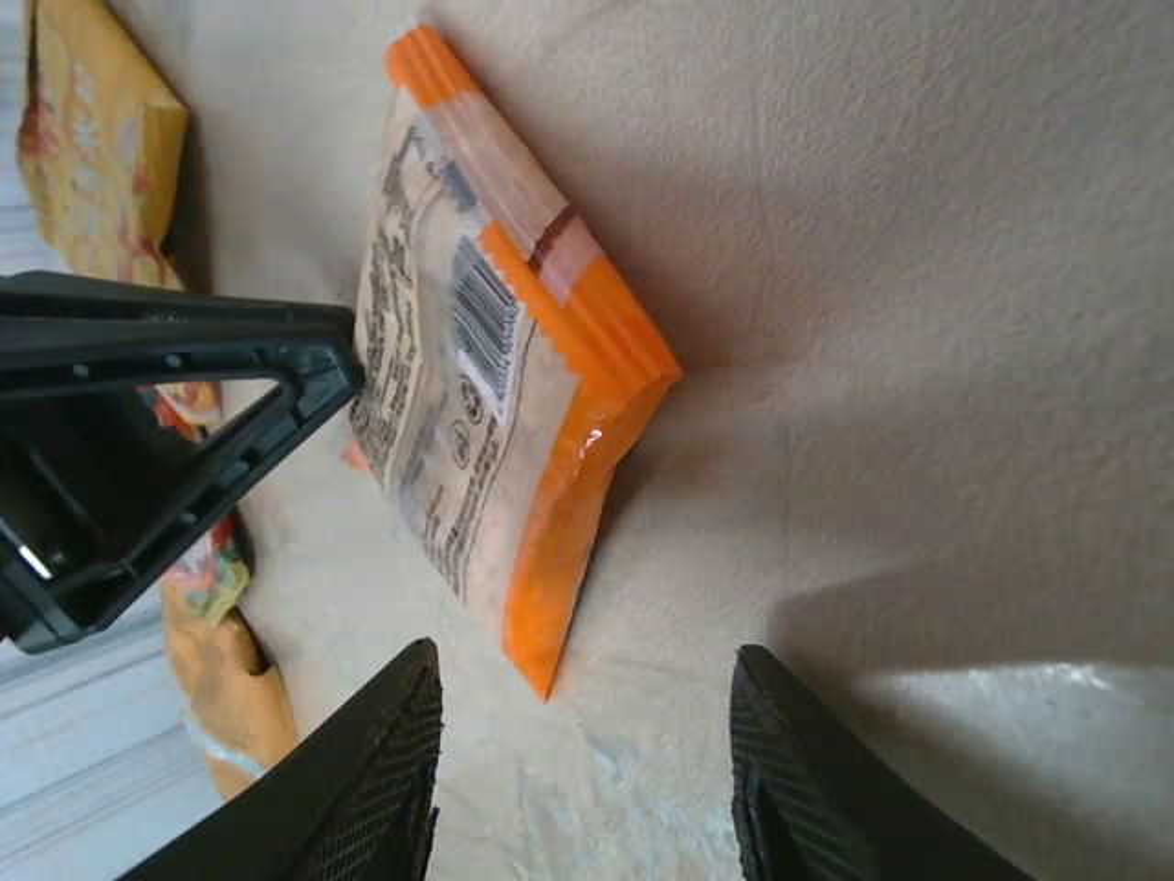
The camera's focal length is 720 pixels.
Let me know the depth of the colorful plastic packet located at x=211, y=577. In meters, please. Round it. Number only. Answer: 0.34
